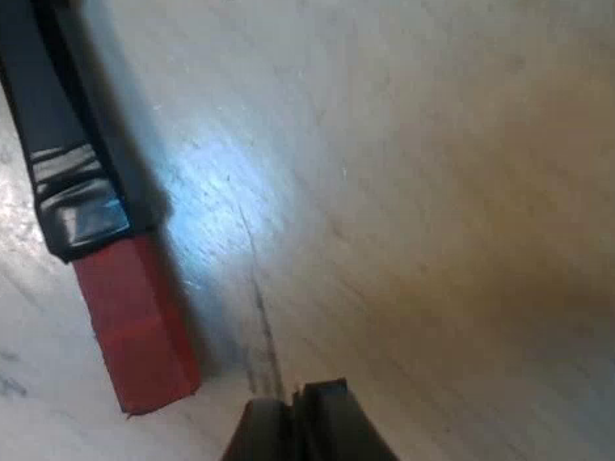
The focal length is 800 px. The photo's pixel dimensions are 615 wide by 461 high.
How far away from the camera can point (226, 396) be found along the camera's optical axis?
242 mm

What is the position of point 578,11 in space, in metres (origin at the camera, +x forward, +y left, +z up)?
(0.234, -0.077, 0.062)

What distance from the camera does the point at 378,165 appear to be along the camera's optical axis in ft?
0.778

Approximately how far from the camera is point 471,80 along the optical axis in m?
0.235

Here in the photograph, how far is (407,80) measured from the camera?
0.235 metres

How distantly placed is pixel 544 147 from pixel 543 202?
0.016 meters

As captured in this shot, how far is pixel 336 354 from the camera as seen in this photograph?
24.1cm

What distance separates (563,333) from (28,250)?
0.162 m

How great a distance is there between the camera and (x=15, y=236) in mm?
239

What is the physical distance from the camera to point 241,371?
0.792ft

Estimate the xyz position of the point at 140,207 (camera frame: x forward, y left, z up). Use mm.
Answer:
(218, 45, 6)

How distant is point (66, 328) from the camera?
0.241 meters

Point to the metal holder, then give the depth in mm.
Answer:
(47, 110), 211 mm

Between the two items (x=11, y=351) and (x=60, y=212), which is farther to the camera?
(x=11, y=351)

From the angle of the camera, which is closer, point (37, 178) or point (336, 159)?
point (37, 178)

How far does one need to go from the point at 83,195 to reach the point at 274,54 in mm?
69
